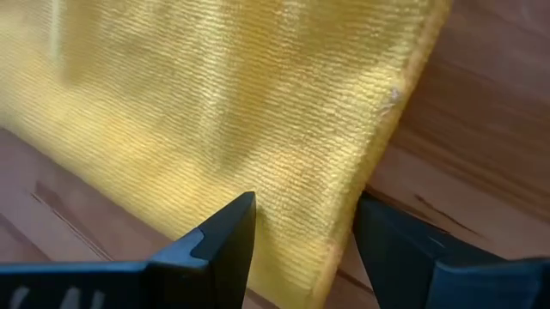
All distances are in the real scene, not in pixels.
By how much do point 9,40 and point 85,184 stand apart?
0.320 feet

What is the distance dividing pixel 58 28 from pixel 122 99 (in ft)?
0.191

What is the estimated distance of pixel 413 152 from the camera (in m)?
0.096

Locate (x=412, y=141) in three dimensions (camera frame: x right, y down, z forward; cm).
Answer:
(4.6, -0.5, 9.5)

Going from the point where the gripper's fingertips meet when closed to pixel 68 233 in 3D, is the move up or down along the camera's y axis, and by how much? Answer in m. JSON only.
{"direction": "down", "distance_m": 0.035}

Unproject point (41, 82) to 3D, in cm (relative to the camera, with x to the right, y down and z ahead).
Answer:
(-13.6, -4.2, 15.9)

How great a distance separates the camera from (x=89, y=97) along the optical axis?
0.149m

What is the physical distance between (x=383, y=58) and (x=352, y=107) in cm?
1.8

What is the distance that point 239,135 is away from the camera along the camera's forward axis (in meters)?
0.117

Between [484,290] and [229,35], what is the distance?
0.110 m

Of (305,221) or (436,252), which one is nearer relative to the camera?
(436,252)

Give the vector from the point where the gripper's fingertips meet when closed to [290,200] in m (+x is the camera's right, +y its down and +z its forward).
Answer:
(-0.006, -0.001, 0.000)

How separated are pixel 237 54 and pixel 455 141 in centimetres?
8.5

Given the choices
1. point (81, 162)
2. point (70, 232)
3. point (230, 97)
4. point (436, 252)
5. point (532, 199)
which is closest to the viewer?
point (436, 252)

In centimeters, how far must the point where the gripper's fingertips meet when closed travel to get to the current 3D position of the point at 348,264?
3.2

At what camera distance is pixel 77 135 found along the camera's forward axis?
14.8 cm

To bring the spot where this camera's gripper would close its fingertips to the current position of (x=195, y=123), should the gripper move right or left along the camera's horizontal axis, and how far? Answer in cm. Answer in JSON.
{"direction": "left", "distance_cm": 4.7}

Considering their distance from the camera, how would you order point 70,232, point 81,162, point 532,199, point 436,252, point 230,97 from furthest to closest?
point 70,232 > point 81,162 > point 230,97 > point 532,199 > point 436,252

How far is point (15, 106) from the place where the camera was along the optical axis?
16.3cm

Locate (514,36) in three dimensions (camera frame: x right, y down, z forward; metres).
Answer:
(0.069, -0.035, 0.080)

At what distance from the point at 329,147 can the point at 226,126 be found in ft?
0.147

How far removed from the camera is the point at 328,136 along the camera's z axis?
4.02 inches

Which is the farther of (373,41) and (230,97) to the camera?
(230,97)

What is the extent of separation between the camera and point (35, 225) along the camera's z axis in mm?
204

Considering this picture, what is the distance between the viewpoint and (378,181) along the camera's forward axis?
10.2 centimetres

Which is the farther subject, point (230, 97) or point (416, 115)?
point (230, 97)

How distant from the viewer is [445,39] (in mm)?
87
